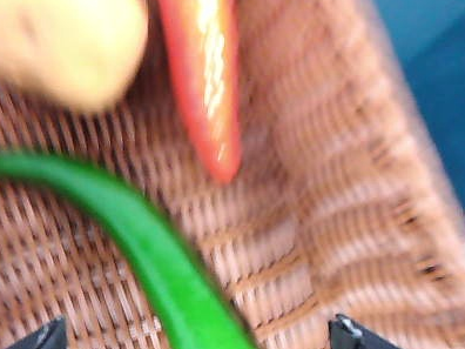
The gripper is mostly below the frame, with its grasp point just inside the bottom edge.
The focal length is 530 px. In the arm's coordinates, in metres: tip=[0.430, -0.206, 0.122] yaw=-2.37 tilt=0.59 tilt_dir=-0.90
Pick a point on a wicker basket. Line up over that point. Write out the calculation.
Wicker basket: pixel (368, 227)
Going straight down, the gripper lands at: (188, 338)
Error right in the picture ≈ 0.068 m
Error up in the picture ≈ 0.041 m
Picture right, in the arm's axes = (cos(yaw), sin(yaw)) = (cos(-2.37), sin(-2.37)) = (-0.717, -0.697)
Picture up, in the arm's axes = (-sin(yaw), cos(yaw)) = (0.697, -0.717)
Move = error right × picture right + error up × picture up = 0.068 × (-0.717, -0.697) + 0.041 × (0.697, -0.717) = (-0.020, -0.077) m
New position = tip + move = (0.430, -0.206) + (-0.020, -0.077) = (0.410, -0.283) m
Length of the move = √((-0.020)² + (-0.077)²) = 0.080 m
Lined up before moving (within 0.02 m)? 0.080 ≥ 0.02, so no
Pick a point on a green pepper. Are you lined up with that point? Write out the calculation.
Green pepper: pixel (169, 274)
Going straight down, the gripper lands at: (188, 338)
Error right in the picture ≈ -0.007 m
Error up in the picture ≈ 0.025 m
Picture right, in the arm's axes = (cos(yaw), sin(yaw)) = (cos(-2.37), sin(-2.37)) = (-0.717, -0.697)
Picture up, in the arm's axes = (-sin(yaw), cos(yaw)) = (0.697, -0.717)
Move = error right × picture right + error up × picture up = -0.007 × (-0.717, -0.697) + 0.025 × (0.697, -0.717) = (0.022, -0.013) m
New position = tip + move = (0.430, -0.206) + (0.022, -0.013) = (0.452, -0.219) m
Length of the move = √(0.022² + (-0.013)²) = 0.026 m
Lined up (within 0.02 m)? 0.026 ≥ 0.02, so no
